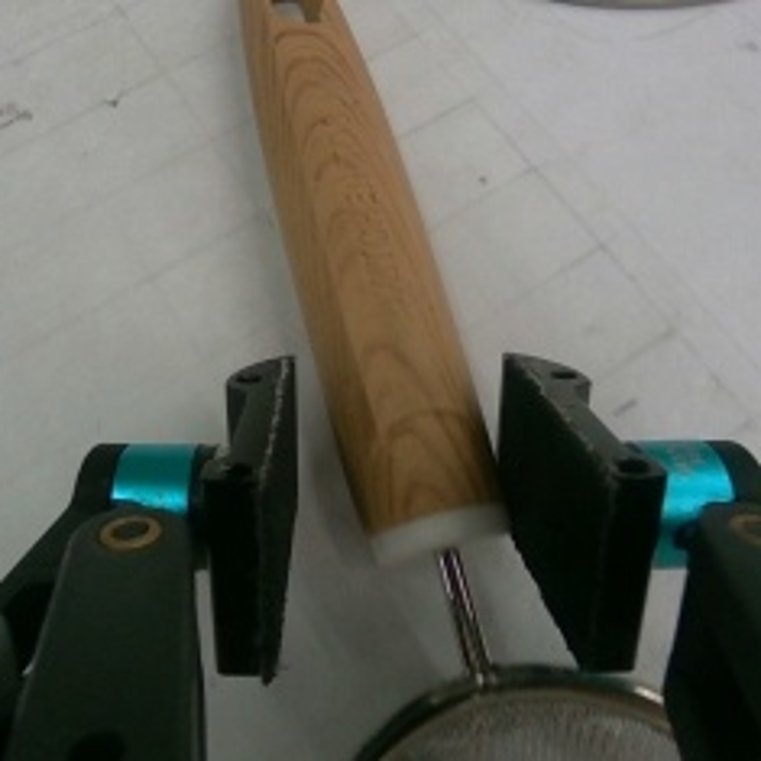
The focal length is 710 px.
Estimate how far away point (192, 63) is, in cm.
14.0
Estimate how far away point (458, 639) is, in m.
0.105
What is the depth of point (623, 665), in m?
0.074
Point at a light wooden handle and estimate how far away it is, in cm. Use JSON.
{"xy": [370, 296], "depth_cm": 10.8}
